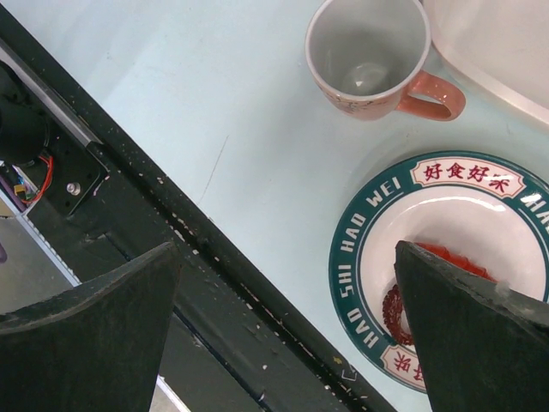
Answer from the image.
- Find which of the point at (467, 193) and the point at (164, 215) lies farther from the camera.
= point at (164, 215)
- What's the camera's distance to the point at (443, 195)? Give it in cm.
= 31.0
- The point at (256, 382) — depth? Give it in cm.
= 34.9
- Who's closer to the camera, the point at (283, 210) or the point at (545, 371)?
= point at (545, 371)
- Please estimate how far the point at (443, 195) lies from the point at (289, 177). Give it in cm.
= 13.9
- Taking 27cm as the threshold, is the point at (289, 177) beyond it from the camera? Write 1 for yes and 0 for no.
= 1
